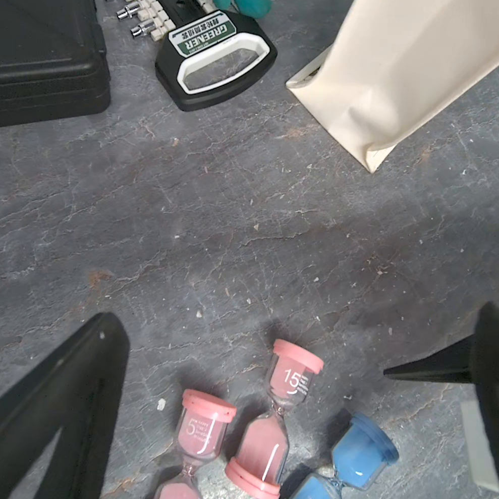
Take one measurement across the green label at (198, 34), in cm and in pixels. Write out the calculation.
Actual size ≈ 6.6 cm
Edge pixels: (175, 46), (230, 20)
Size in pixels = √((230 - 175)² + (46 - 20)²) = 61 px
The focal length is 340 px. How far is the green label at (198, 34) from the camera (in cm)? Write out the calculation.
Depth = focal length · actual size / size in pixels = 340 · 6.6 / 61 = 36.8 cm
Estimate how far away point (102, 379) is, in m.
0.09
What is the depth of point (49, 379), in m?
0.07
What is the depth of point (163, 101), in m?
0.35
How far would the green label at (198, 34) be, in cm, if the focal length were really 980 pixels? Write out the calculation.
Depth = focal length · actual size / size in pixels = 980 · 6.6 / 61 = 106.0 cm
